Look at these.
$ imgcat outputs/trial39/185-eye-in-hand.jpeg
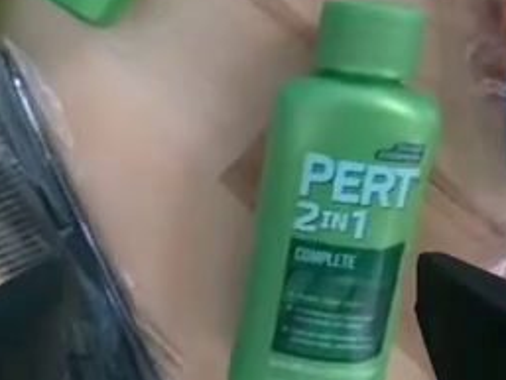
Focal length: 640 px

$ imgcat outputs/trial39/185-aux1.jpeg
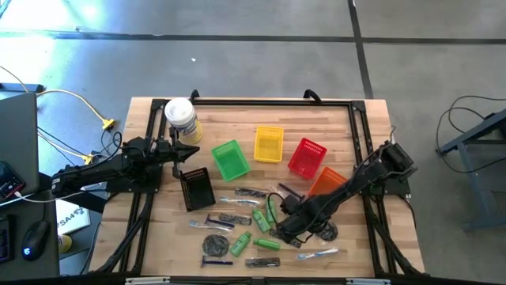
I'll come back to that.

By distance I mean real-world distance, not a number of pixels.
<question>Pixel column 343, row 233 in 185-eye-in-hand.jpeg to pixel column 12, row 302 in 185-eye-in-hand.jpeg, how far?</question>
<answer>3 inches</answer>
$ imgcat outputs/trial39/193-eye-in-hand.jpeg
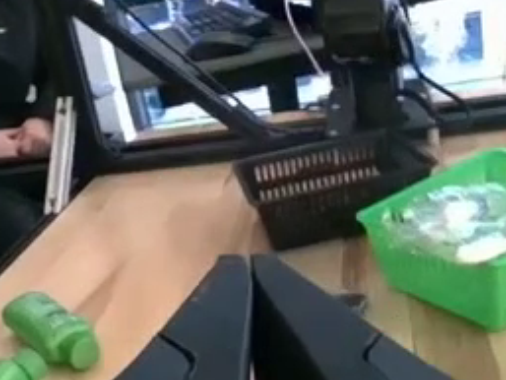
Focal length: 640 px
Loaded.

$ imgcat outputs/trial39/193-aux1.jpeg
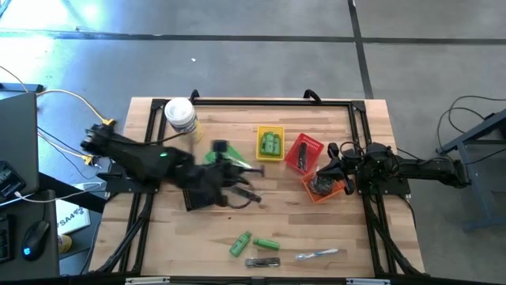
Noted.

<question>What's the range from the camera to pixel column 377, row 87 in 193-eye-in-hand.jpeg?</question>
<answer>29 inches</answer>
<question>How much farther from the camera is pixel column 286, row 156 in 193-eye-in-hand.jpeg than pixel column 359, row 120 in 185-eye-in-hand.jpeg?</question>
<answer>19 inches</answer>
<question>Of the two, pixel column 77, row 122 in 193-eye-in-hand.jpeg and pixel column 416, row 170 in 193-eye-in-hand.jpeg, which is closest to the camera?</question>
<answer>pixel column 416, row 170 in 193-eye-in-hand.jpeg</answer>
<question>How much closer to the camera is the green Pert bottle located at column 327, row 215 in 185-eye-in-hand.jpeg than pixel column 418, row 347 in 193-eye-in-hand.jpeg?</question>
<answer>10 inches</answer>
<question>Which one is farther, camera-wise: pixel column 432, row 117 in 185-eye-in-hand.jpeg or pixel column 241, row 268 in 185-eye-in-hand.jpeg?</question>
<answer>pixel column 241, row 268 in 185-eye-in-hand.jpeg</answer>
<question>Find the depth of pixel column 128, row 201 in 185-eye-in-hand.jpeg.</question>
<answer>7 inches</answer>
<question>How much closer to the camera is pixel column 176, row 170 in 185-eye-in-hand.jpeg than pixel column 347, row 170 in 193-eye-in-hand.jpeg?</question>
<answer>18 inches</answer>
